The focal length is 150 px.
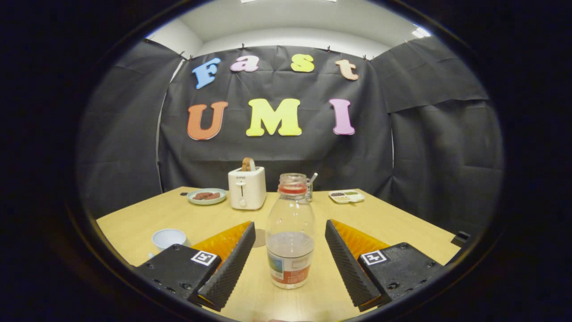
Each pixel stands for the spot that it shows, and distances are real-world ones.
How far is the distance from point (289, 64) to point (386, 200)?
4.735 feet

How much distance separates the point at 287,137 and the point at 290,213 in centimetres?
77.9

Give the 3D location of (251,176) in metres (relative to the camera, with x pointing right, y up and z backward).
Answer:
(-0.141, -0.043, -0.520)

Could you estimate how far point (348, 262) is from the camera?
0.241 ft

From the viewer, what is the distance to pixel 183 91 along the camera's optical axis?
82.2cm

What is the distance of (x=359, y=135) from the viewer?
0.917m

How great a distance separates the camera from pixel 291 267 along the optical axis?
0.420ft

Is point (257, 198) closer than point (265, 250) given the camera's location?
No

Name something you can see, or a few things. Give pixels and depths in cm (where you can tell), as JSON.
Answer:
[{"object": "toaster", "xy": [247, 188], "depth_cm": 51.9}, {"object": "coaster", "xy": [259, 238], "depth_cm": 33.0}, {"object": "table", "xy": [401, 223], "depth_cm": 33.1}, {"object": "cup", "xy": [168, 238]}, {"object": "plate", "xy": [207, 197], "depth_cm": 59.4}, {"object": "small tray", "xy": [346, 197], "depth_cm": 63.8}]

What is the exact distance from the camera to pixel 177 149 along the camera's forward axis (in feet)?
2.743

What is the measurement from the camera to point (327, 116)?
0.886 metres

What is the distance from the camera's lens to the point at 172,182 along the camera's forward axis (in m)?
0.856

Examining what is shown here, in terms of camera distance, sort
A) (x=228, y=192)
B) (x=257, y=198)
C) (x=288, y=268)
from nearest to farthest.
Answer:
(x=288, y=268), (x=257, y=198), (x=228, y=192)

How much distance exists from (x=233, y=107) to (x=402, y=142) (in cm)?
123.2

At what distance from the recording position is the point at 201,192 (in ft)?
2.107

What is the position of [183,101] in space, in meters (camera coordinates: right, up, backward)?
(-0.854, 0.596, -0.833)

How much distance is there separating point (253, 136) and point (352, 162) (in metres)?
0.675

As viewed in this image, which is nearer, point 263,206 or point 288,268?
point 288,268
